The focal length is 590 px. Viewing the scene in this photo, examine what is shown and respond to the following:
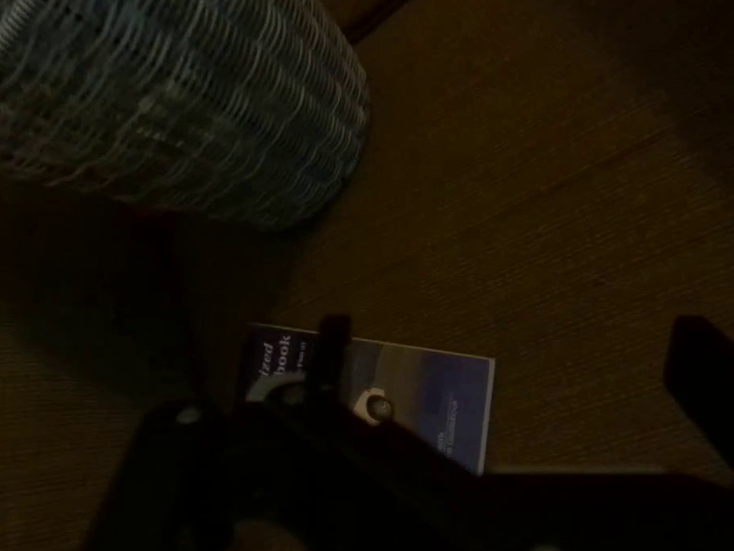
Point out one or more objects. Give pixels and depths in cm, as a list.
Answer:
- book (433,386): 42.6 cm

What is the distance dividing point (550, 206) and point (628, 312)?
0.092 metres

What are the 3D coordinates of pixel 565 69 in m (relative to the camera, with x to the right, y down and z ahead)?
(0.148, -0.153, 0.430)

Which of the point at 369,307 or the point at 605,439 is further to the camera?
the point at 369,307

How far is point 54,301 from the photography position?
0.491 metres

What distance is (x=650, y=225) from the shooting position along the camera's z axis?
376mm

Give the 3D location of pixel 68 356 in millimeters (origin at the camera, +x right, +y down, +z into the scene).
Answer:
(-233, 64, 474)

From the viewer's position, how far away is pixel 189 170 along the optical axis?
0.402 metres

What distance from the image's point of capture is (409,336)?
1.472ft

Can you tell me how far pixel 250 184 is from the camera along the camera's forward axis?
1.463 ft

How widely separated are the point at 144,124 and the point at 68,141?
41 mm

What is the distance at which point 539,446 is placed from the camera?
0.384m

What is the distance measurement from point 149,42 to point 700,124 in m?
0.339

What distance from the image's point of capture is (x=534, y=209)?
418mm

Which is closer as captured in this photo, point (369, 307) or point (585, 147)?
point (585, 147)

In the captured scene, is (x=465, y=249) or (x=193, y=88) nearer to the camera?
(x=193, y=88)

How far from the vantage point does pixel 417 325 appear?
447mm

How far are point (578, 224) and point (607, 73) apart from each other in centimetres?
11.3
